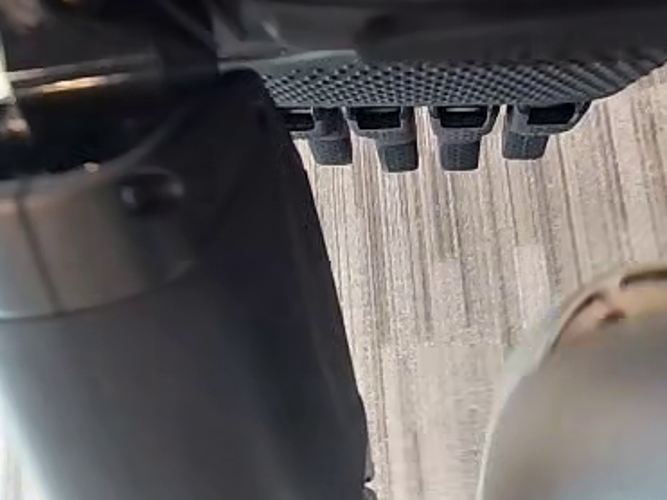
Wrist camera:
Depth-wise, which is further back, the spot at pixel <22, 486> or the spot at pixel <382, 351>? Answer: the spot at pixel <22, 486>
Of the spot at pixel <434, 272> and the spot at pixel <288, 80>, which is a longer way from the camera? Answer: the spot at pixel <434, 272>
What's the 3D distance the spot at pixel <288, 80> to the spot at pixel <434, 272> (cm)? Answer: 67.8 cm
What's the length of the vector from the spot at pixel <601, 310> to the spot at pixel <382, 351> (cm)? Answer: 64.3 cm
